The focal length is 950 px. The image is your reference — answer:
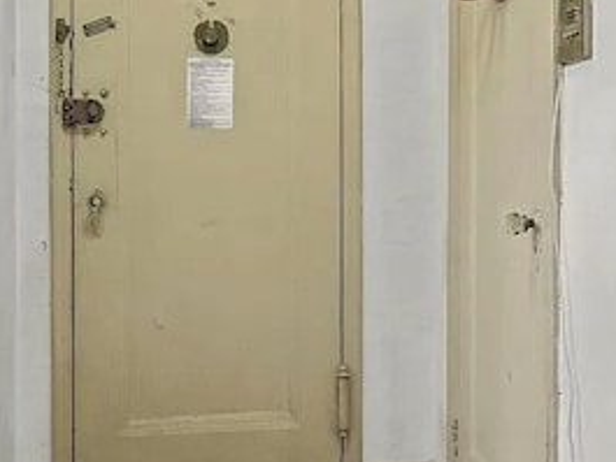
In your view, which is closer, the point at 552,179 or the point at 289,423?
the point at 552,179

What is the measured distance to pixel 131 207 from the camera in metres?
2.59

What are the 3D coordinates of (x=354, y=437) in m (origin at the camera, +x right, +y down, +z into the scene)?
(0.13, 0.58, 2.68)

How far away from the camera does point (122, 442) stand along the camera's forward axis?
259 centimetres

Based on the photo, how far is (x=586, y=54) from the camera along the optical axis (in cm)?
159

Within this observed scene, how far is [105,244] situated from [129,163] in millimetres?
229

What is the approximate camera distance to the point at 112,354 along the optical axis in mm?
2589

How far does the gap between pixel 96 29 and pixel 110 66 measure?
0.34ft

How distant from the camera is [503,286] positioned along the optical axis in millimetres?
2141

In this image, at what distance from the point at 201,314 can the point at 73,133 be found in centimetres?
60

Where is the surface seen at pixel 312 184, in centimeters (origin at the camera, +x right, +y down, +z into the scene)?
(1, -13, 266)

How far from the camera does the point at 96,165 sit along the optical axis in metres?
2.57

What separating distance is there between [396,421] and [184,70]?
3.77ft

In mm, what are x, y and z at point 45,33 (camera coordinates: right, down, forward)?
(-699, -526, 2543)

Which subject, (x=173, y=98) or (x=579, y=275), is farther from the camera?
(x=173, y=98)

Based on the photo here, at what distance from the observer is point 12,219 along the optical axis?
2511 millimetres

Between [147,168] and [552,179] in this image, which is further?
[147,168]

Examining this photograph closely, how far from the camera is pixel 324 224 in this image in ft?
8.75

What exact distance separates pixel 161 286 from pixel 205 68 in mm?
610

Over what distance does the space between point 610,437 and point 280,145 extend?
4.54 ft

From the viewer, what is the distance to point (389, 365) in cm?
271
